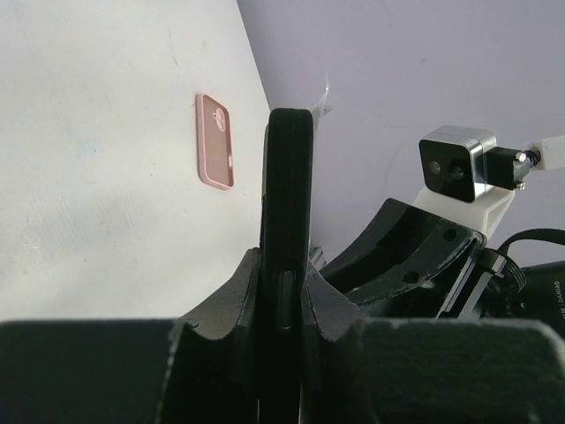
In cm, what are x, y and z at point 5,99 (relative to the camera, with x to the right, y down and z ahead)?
(-24.3, -10.2, 29.8)

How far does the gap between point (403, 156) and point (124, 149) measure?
572mm

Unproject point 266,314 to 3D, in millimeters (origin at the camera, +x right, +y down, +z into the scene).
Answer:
(-6, 28, 100)

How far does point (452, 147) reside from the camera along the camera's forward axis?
0.213 metres

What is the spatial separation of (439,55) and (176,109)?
51.6 cm

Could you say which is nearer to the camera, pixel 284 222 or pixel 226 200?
pixel 284 222

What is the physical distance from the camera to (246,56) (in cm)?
72.6

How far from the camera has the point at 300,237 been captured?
0.100 m

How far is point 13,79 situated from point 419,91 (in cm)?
66.6

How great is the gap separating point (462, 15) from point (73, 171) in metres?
0.697

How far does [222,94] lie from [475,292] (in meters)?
0.538

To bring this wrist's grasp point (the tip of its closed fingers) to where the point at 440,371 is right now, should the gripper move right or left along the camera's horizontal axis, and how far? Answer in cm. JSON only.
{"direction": "right", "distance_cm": 1.6}

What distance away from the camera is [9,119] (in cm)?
29.8

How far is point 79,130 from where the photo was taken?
35.6 centimetres

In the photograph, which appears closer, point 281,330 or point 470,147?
point 281,330

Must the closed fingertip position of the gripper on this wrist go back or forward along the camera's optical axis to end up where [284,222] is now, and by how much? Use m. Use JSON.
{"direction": "back", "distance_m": 0.050}

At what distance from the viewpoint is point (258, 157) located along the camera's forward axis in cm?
68.8

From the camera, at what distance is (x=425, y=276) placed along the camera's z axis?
0.187 m

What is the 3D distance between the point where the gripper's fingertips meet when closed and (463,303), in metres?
0.121

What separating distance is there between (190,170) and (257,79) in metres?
0.349

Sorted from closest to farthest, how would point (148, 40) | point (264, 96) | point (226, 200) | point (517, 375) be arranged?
point (517, 375) → point (148, 40) → point (226, 200) → point (264, 96)

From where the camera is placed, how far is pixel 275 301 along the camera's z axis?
10.0 cm

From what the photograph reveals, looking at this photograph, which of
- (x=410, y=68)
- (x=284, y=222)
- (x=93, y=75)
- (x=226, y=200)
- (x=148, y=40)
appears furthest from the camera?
(x=410, y=68)

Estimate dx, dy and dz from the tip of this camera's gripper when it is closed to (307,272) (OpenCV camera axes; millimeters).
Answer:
(9, 1, -37)

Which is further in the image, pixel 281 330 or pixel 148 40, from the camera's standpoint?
pixel 148 40

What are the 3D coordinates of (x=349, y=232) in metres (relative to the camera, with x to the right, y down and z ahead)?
(0.158, 0.038, 0.860)

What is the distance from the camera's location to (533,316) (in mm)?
220
